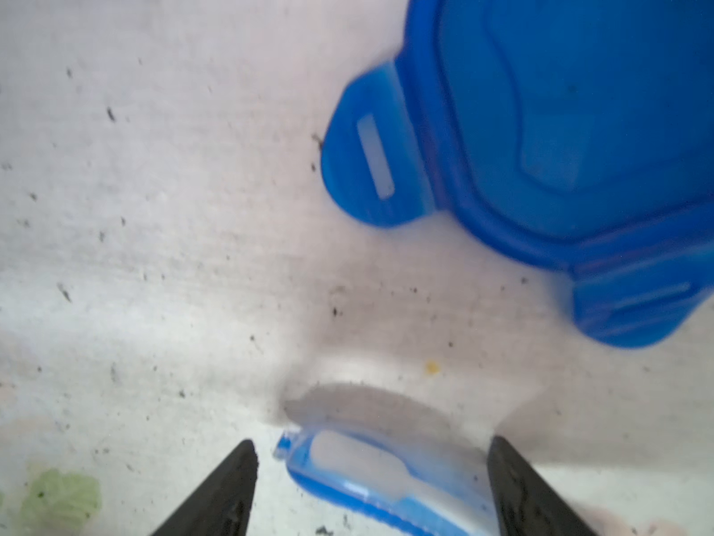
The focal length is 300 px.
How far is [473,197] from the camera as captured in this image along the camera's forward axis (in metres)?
0.077

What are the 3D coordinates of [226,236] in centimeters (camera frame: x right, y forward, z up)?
(-4.2, 9.8, 0.9)

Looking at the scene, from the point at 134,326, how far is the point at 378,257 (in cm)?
9.3

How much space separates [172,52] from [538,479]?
0.144 meters

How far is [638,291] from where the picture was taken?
0.074 meters

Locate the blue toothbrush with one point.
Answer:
(380, 478)

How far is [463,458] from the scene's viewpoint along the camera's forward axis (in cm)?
10.1

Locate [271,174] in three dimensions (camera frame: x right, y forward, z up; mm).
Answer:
(-25, 91, 26)

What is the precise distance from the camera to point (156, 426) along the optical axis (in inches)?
4.80

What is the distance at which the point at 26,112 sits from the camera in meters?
0.101

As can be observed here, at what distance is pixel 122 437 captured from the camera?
0.126 meters

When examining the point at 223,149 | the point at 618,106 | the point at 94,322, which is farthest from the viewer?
the point at 94,322

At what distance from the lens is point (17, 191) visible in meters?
0.108

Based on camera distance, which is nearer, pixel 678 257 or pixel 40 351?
pixel 678 257

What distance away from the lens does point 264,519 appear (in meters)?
0.123

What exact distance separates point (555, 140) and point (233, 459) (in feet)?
0.373

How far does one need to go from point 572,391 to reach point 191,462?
144 millimetres

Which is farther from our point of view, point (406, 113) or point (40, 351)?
point (40, 351)
